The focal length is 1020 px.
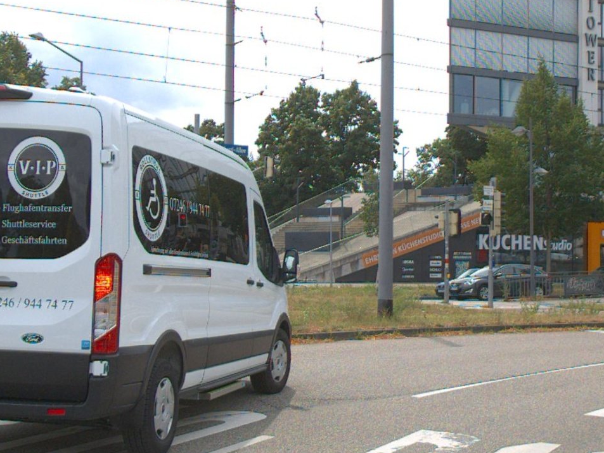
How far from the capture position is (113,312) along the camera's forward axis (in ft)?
21.7

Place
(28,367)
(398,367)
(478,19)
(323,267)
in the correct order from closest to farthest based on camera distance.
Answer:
1. (28,367)
2. (398,367)
3. (323,267)
4. (478,19)

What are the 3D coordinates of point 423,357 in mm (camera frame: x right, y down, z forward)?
(1824, 1874, 15384)

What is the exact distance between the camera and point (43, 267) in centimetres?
659

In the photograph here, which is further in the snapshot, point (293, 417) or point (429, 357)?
point (429, 357)

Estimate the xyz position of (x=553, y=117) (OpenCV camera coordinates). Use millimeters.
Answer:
(12675, -5235, 51297)

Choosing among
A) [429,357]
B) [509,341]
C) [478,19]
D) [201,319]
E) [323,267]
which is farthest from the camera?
[478,19]

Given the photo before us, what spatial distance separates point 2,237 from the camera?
662 cm

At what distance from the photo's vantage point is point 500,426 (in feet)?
31.5

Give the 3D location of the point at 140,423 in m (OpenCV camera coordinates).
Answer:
(-1.11, 1.29, 7.06)

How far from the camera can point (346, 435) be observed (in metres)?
8.96

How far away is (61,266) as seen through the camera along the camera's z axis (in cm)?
648

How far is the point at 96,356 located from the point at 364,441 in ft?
9.73

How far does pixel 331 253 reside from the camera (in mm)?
54296

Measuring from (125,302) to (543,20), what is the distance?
67044mm

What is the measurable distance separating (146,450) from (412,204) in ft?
212

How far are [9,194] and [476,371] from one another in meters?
8.64

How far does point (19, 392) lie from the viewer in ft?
21.1

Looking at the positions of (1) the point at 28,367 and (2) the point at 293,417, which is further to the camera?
(2) the point at 293,417

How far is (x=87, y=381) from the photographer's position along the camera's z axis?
21.0 feet

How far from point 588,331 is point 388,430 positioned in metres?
12.6

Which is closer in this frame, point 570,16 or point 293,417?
point 293,417

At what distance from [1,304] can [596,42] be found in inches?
2754
